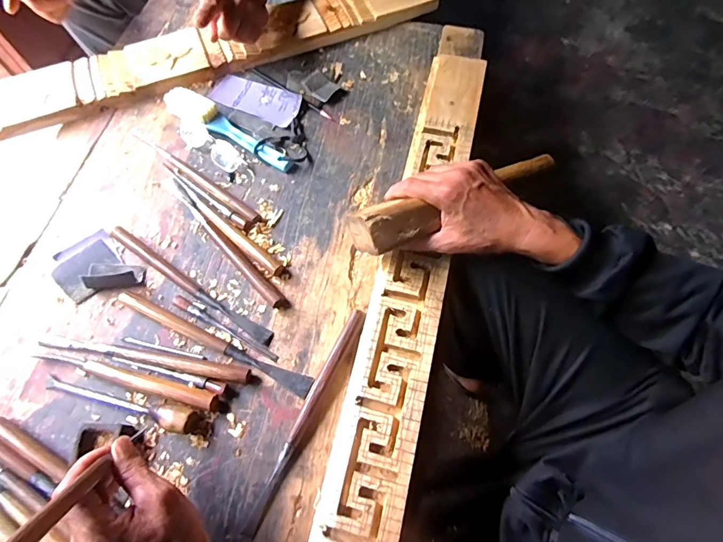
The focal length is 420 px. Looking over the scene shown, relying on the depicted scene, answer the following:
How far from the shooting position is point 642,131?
3.970 feet

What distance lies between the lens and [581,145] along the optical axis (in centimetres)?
118.9

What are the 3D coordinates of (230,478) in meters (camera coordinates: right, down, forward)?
(-0.136, 0.217, 0.437)

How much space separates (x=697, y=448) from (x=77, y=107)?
2.765 ft

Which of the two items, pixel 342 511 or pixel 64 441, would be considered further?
pixel 64 441

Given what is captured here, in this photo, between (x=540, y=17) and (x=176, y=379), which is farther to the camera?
(x=540, y=17)

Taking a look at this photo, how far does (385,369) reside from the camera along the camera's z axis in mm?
451

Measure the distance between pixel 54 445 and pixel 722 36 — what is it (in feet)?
6.582

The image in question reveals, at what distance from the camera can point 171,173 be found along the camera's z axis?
0.601m

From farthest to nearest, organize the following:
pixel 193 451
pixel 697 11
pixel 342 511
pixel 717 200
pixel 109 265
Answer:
pixel 697 11 → pixel 717 200 → pixel 109 265 → pixel 193 451 → pixel 342 511

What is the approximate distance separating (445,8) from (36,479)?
5.088 ft

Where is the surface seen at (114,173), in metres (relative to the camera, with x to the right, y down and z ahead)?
(-0.360, -0.142, 0.611)

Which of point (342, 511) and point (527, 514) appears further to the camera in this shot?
point (527, 514)

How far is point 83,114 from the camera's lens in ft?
2.119

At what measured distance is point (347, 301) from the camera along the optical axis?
0.521 m

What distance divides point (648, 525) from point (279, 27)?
0.789 metres

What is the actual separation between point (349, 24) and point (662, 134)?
1.018m

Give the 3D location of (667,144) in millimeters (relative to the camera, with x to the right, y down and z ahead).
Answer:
(869, -359, 1193)

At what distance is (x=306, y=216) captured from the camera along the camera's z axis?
57.0 centimetres

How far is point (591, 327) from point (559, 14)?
1396 millimetres

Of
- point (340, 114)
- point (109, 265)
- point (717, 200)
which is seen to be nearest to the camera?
point (109, 265)

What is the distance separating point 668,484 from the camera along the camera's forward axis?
0.966 feet

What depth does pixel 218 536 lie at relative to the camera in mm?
411
